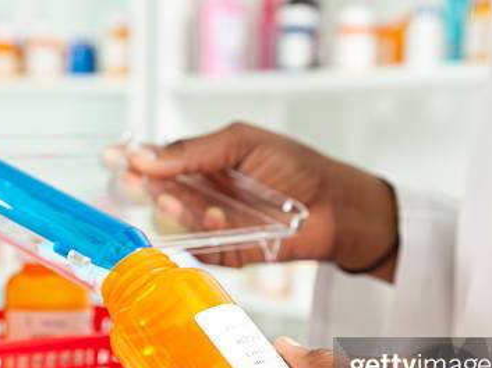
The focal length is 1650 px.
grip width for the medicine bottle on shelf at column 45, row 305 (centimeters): 5
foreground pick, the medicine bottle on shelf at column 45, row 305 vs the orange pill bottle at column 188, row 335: orange pill bottle
